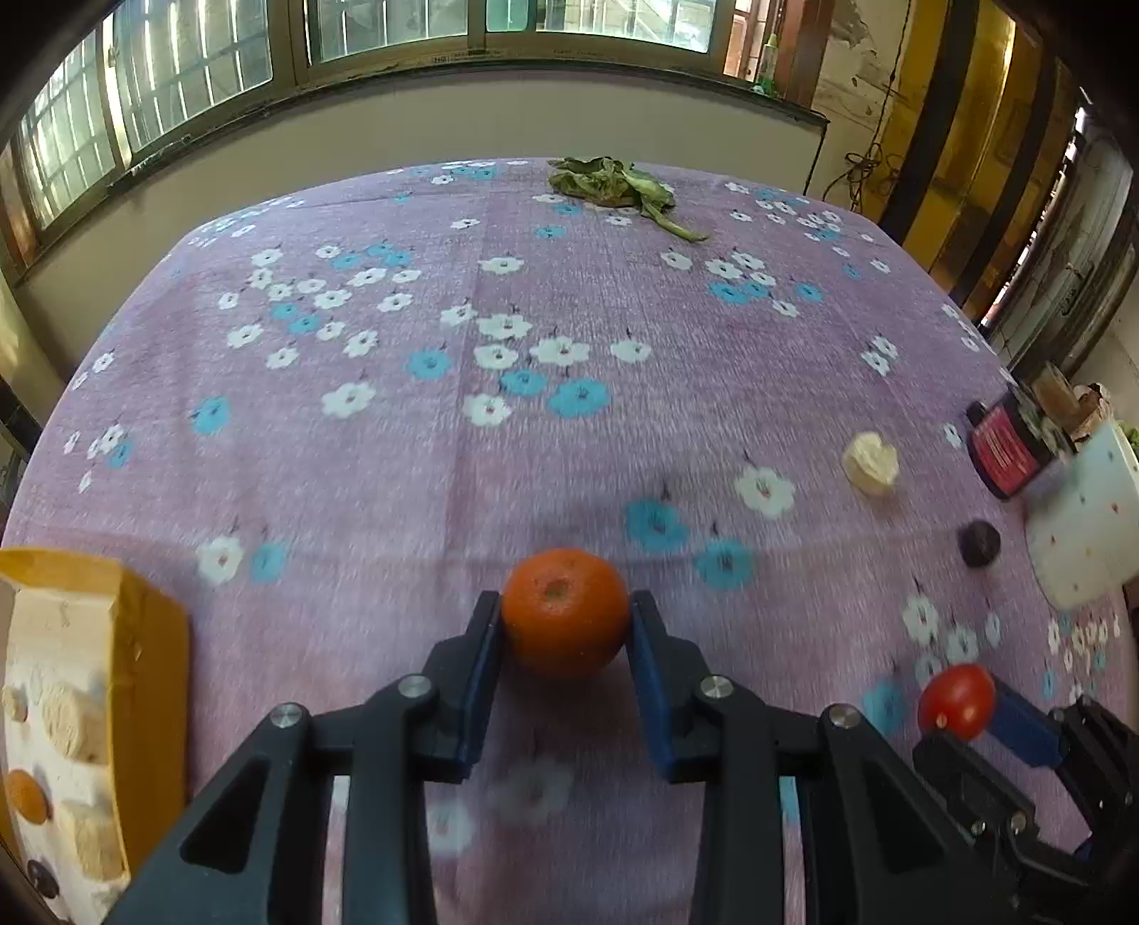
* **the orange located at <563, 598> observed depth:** 4 inches.
